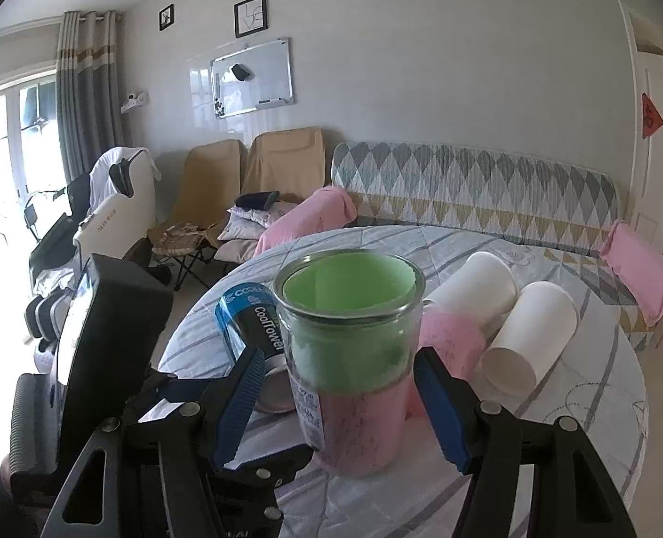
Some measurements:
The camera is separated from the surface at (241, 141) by 1.682 meters.
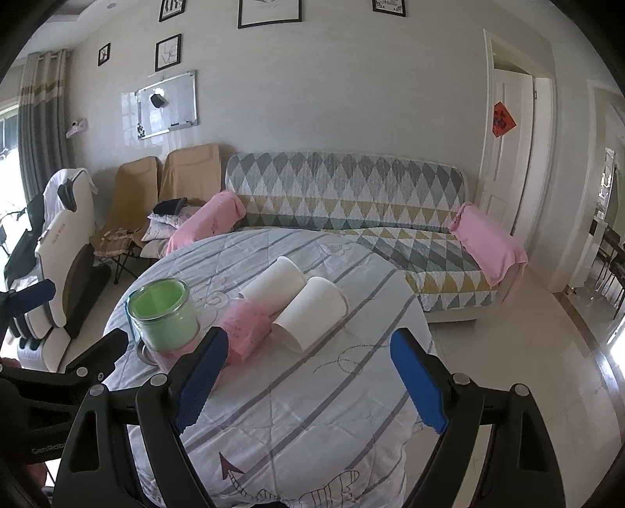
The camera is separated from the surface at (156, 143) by 1.402 meters.
